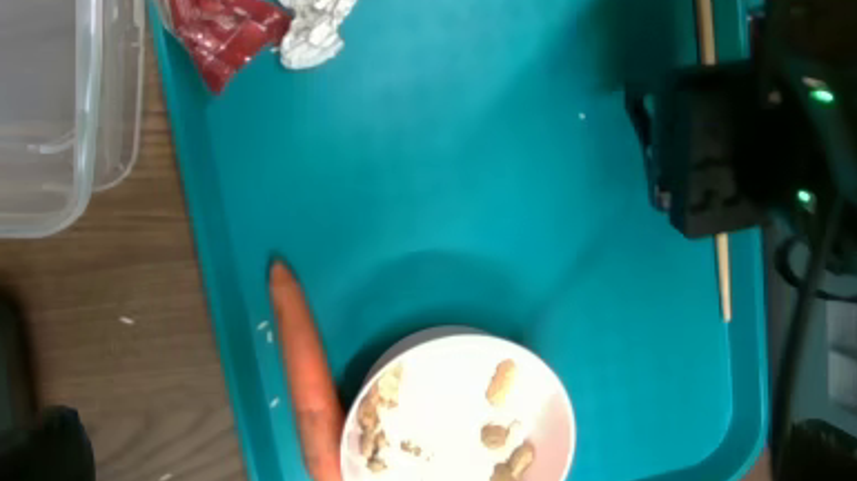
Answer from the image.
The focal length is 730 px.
how far do I still have to push forward to be even with the bowl @ x=446, y=359
Write numbers in words.
Answer:
Twenty-four centimetres
From the fingertips, how far forward (along the gripper axis) is the teal tray @ x=426, y=165? Write numbers in words.
Answer:
Twenty-eight centimetres
